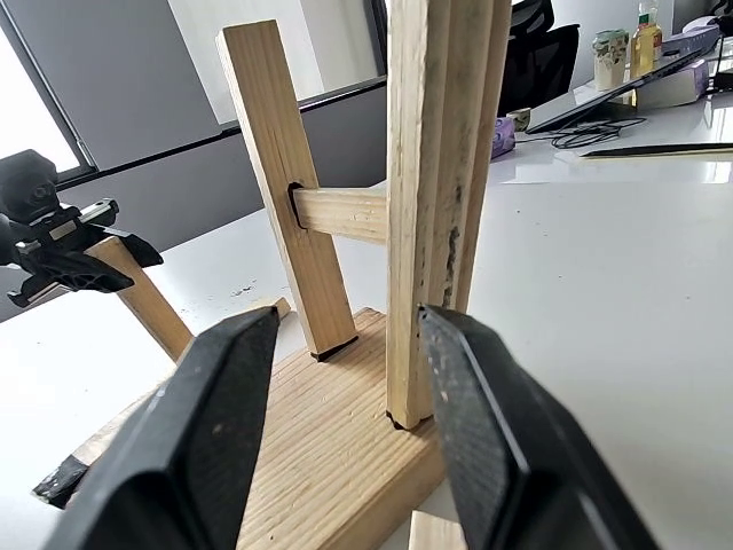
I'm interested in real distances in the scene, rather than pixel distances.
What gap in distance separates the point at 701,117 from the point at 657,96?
14.6 cm

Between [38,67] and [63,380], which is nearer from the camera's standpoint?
[63,380]

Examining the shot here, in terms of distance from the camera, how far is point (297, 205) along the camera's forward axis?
221 mm

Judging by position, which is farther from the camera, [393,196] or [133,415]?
[393,196]

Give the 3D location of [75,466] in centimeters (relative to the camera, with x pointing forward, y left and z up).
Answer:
(25.0, 20.5, -12.5)

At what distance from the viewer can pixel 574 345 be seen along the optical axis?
0.226 metres

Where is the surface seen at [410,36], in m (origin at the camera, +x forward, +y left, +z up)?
(0.097, -0.015, 0.072)

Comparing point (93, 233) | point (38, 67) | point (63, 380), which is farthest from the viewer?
point (38, 67)

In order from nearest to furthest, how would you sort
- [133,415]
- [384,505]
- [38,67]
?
[133,415] < [384,505] < [38,67]

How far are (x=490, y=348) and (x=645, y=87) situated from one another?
0.896m

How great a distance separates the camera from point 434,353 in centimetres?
8.9

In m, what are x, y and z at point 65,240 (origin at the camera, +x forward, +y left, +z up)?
(0.253, 0.212, 0.040)

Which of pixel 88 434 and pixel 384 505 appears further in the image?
pixel 88 434

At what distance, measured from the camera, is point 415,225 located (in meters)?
0.121

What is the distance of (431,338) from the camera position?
92 millimetres

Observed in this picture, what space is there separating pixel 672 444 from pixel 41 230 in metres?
0.390

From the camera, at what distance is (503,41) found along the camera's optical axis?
106mm

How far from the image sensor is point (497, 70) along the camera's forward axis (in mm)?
108

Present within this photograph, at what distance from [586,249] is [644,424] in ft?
0.633

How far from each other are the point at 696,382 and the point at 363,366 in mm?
180

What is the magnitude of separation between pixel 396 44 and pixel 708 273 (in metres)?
0.282

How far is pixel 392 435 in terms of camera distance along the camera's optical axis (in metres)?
0.177

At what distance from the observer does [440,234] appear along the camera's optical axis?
4.98 inches
